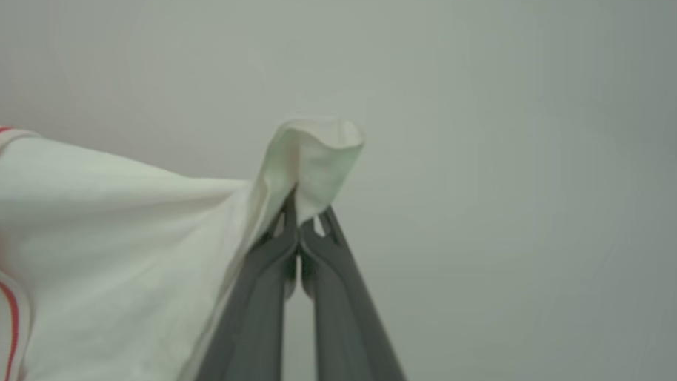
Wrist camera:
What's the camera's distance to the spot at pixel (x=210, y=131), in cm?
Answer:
30.2 centimetres.
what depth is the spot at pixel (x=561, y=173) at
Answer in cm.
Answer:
36.0 centimetres.
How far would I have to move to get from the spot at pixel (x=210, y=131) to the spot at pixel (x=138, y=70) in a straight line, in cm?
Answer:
7.5 centimetres.
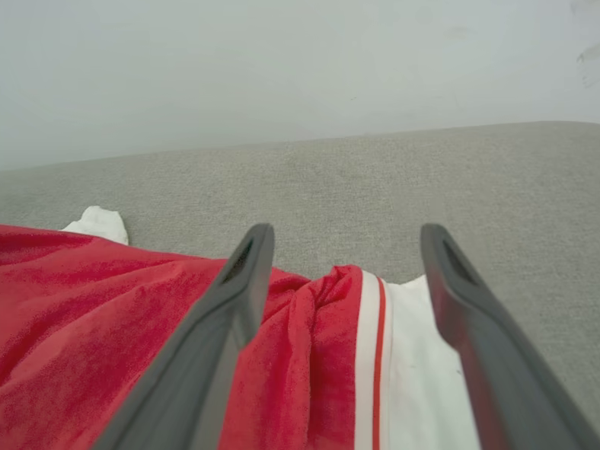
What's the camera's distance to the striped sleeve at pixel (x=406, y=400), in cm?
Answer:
18.7 centimetres.
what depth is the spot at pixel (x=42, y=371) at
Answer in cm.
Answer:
20.4 centimetres.
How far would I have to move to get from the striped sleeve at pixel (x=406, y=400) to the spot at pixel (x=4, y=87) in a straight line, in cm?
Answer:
76.4 centimetres.
